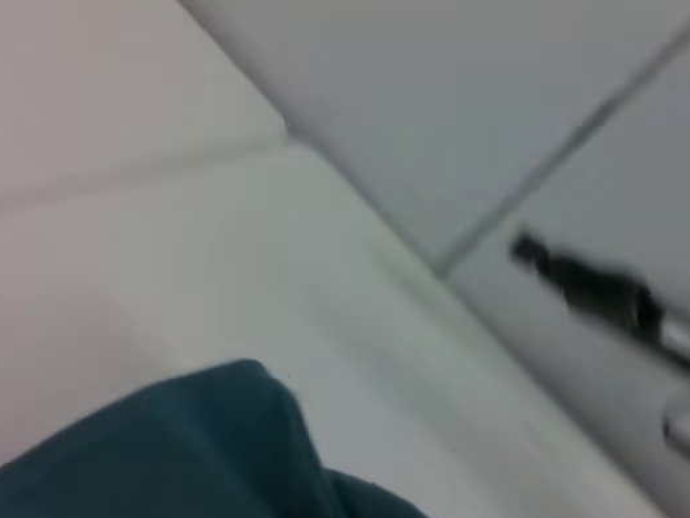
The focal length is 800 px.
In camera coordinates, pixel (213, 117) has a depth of 66 cm.
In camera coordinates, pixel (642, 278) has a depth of 63 cm.
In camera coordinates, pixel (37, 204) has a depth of 49 cm.
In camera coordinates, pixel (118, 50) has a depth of 65 cm.
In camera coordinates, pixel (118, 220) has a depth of 52 cm.
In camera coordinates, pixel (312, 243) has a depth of 63 cm.
